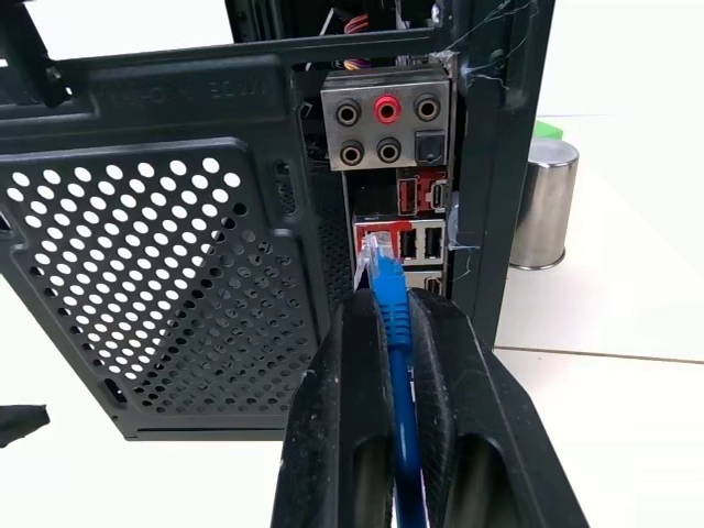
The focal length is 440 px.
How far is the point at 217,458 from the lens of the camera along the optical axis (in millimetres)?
227

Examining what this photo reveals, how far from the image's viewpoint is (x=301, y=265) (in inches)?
6.16

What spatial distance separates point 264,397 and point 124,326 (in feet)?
0.23

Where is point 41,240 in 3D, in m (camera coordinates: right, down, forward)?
(-0.109, -0.009, 0.153)

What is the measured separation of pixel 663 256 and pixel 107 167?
35.2cm

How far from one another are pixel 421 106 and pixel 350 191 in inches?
1.47

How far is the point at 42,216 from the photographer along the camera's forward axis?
0.480ft

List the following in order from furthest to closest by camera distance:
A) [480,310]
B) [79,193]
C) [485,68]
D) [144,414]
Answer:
[144,414], [480,310], [79,193], [485,68]

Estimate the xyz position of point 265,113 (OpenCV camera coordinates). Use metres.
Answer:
(-0.023, -0.043, 0.124)

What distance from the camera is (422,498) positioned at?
0.218ft

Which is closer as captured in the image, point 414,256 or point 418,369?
point 418,369

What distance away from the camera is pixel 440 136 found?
0.415ft

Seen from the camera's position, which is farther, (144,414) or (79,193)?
(144,414)

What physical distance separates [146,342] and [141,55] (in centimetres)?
11.9

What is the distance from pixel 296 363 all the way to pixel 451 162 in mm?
110

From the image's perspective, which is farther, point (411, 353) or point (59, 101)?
point (59, 101)

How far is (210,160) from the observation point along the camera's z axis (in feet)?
0.43

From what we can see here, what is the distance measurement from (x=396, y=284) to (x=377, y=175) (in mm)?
62

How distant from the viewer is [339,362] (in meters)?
0.07

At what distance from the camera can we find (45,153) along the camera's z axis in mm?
132

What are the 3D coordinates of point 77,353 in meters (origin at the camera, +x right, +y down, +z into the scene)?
(-0.121, 0.040, 0.194)

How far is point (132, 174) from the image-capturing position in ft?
0.44

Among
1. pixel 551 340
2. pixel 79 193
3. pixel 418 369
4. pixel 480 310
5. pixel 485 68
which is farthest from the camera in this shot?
pixel 551 340
